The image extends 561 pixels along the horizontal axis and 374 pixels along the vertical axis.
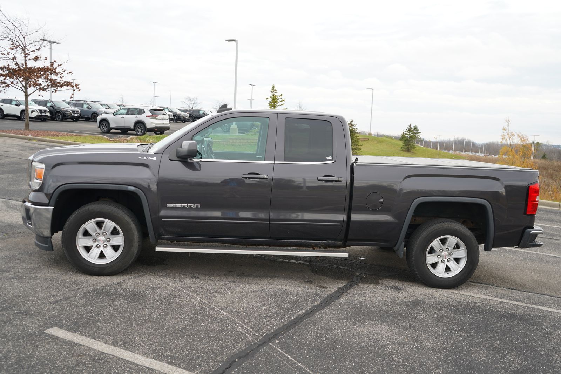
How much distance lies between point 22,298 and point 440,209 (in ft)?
15.0

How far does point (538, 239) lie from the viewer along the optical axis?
8.32 metres

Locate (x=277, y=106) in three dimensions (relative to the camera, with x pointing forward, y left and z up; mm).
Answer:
(33719, 251, 6101)

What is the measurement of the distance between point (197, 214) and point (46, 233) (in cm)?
168

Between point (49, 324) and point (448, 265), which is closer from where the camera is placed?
point (49, 324)

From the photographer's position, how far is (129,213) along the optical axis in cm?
499

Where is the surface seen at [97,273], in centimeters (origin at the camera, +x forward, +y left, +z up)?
(493, 202, -95)

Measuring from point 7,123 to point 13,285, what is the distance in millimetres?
28693

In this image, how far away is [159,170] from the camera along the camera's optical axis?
4.91 metres

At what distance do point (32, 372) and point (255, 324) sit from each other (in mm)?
1718

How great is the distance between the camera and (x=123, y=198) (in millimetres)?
5332

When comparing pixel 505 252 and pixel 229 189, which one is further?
pixel 505 252

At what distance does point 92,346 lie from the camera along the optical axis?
339 cm

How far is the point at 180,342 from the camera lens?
3533 mm

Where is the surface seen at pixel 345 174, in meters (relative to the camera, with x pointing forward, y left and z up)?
(4.99, -0.73, 0.14)

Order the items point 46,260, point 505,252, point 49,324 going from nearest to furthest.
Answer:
point 49,324, point 46,260, point 505,252

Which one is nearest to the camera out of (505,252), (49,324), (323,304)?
(49,324)

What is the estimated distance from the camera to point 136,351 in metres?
3.36

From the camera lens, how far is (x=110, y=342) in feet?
11.4

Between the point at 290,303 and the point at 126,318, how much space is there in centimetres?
155

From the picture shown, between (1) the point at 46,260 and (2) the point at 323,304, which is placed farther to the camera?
(1) the point at 46,260

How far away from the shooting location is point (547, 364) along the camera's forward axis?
351 centimetres

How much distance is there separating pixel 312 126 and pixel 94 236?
2.73 meters
